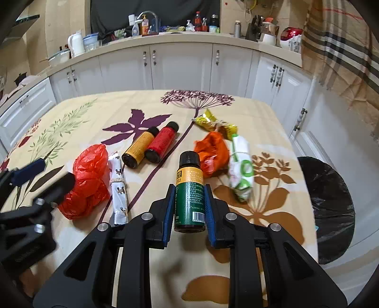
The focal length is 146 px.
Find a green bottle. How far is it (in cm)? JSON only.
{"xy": [189, 189], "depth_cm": 10.6}
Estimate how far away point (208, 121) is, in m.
0.225
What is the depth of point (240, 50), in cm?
78.7
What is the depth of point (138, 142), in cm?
17.8
